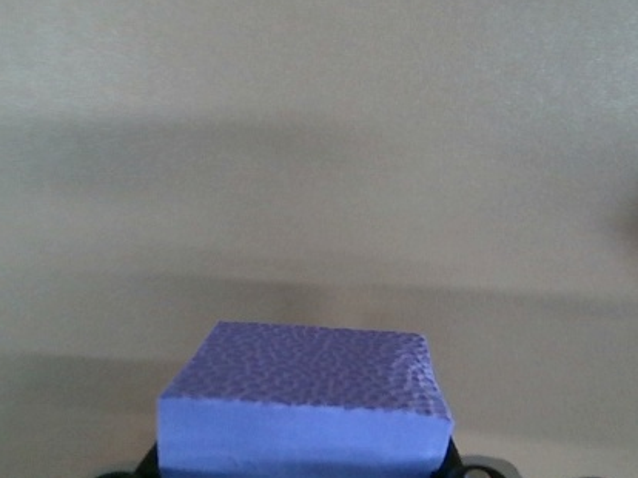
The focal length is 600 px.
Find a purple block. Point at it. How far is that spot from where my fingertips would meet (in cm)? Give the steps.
Where the fingertips would meet: pixel (309, 423), depth: about 16.4 cm
Purple block: pixel (302, 435), depth: about 11.5 cm
Forward = object depth - fingertip depth = 11.5 - 16.4 = -4.9 cm
Right of the fingertips: about 0.2 cm
Down from the fingertips: about -1.5 cm
Total distance = sqrt(forward^2 + right^2 + down^2) = sqrt((-4.9)^2 + 0.2^2 + (-1.5)^2) = 5.1 cm
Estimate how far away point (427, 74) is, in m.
0.230
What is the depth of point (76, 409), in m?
0.260
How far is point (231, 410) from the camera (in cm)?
11.5
